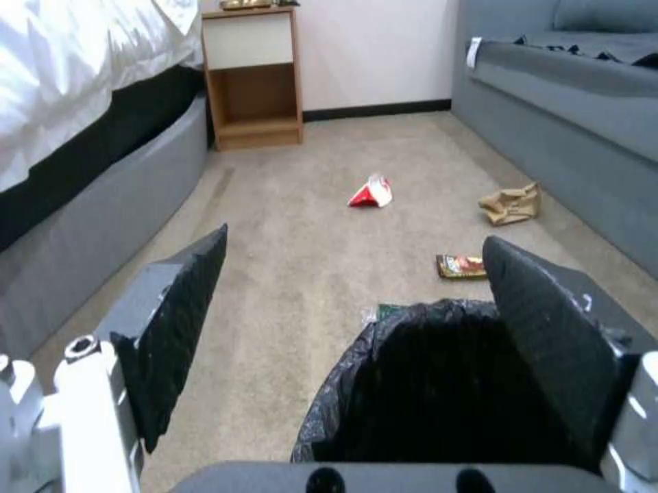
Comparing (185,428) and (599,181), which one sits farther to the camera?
(599,181)

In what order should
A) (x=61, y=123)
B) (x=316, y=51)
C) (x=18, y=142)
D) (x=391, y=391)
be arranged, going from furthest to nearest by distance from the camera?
1. (x=316, y=51)
2. (x=61, y=123)
3. (x=18, y=142)
4. (x=391, y=391)

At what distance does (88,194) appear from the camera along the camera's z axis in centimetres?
75.9

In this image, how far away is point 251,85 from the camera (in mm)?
1691

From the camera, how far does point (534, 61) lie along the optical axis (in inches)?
41.01

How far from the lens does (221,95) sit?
156.7 centimetres

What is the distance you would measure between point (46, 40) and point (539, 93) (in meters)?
1.229

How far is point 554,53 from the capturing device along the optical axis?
3.169 ft

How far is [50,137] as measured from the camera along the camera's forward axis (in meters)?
0.596

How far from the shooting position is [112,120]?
842mm

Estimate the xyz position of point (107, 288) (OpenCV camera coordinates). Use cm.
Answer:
(-53.8, 7.7, 80.7)

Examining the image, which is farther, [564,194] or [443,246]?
[564,194]

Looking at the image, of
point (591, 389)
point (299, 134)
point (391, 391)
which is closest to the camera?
point (591, 389)

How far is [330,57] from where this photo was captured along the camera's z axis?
1.728 metres

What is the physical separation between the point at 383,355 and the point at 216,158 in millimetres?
1393

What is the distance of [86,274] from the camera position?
0.762m

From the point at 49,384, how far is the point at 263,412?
0.407 meters

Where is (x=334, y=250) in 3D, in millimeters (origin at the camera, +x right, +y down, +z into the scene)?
(14, 8, 880)

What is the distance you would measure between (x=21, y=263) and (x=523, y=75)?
138.4 centimetres

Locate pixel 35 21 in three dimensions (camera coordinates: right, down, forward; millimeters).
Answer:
(-496, -286, 560)

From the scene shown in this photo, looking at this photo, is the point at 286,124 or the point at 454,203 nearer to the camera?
the point at 454,203

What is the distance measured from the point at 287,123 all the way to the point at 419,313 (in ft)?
4.638

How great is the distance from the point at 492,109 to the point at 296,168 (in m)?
0.806
